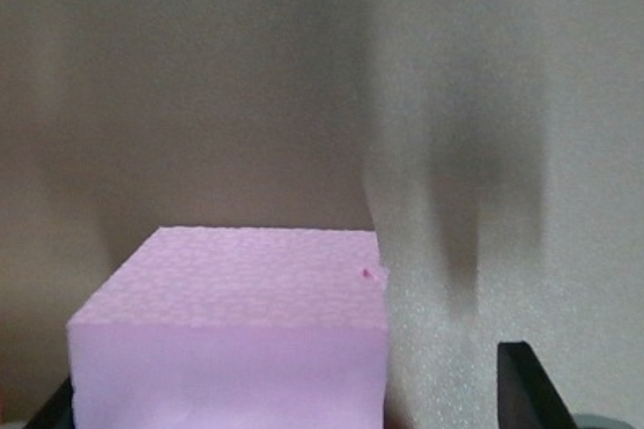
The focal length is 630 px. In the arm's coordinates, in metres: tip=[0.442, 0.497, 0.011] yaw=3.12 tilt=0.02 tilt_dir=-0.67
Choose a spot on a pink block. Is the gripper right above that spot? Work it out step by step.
Pink block: pixel (230, 381)
Going straight down, the gripper lands at: (313, 351)
Gap right in the image: about -0.012 m
Gap up in the image: about 0.016 m (measured parallel to the ground, though from here the point appears below the landing spot)
Image right, in the arm's axes = (cos(yaw), sin(yaw)) = (cos(3.12), sin(3.12)) = (-1.000, 0.022)
Image up, in the arm's axes = (-sin(yaw), cos(yaw)) = (-0.022, -1.000)
Move = gap right * image right + gap up * image up = -0.012 * (-1.000, 0.022) + 0.016 * (-0.022, -1.000) = (0.012, -0.016) m
New position = tip + move = (0.442, 0.497) + (0.012, -0.016) = (0.454, 0.481) m
Length of the move = sqrt(0.012^2 + (-0.016)^2) = 0.02000 m
Lined up (within 0.02 m)? 0.02000 >= 0.02, so no
